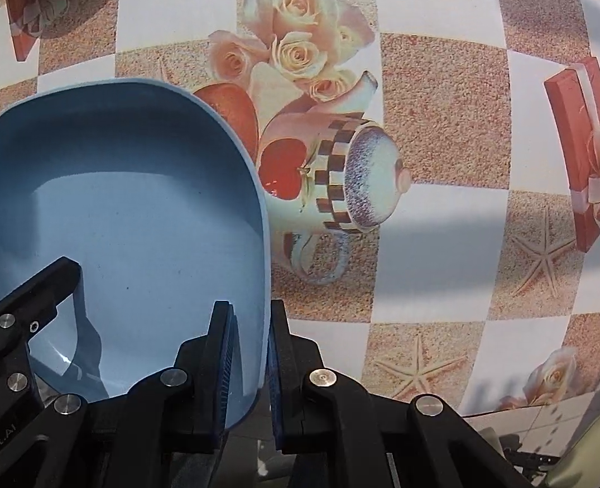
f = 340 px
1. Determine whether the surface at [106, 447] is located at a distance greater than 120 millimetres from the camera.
no
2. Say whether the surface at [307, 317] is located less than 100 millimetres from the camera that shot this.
no
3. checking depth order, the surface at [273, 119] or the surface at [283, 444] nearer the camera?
the surface at [283, 444]
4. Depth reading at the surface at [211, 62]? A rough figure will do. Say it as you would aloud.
one hundred eighty-nine millimetres
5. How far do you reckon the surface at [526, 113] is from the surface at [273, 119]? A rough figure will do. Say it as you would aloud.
one hundred seventy-one millimetres
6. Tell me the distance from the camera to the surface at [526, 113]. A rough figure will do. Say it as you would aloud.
one hundred eighty-two millimetres
